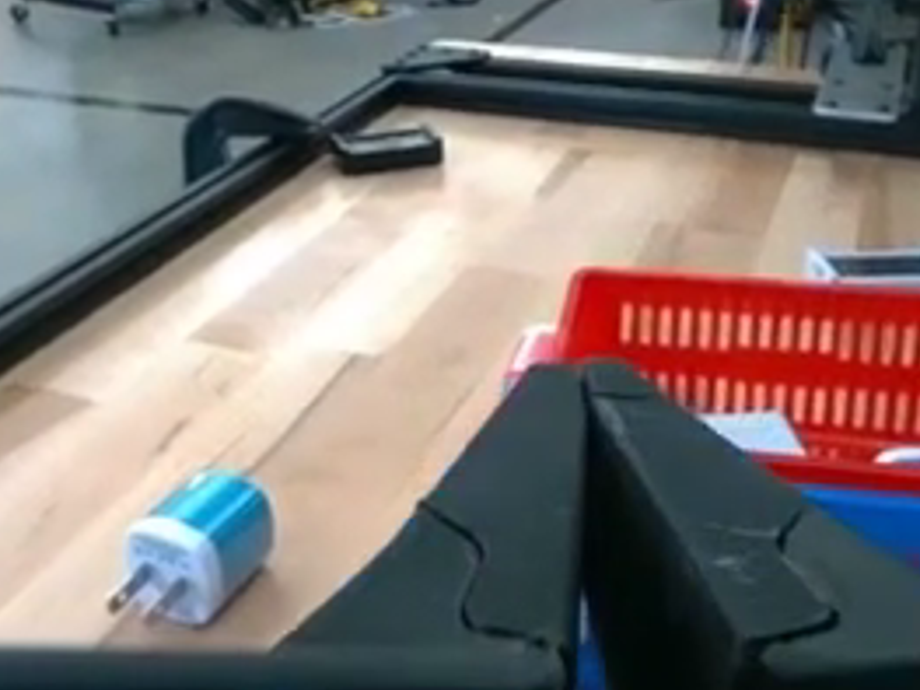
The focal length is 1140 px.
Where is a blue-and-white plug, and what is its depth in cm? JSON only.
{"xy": [197, 544], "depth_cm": 32.2}
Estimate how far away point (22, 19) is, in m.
4.365
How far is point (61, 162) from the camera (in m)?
3.011
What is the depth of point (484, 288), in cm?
52.8
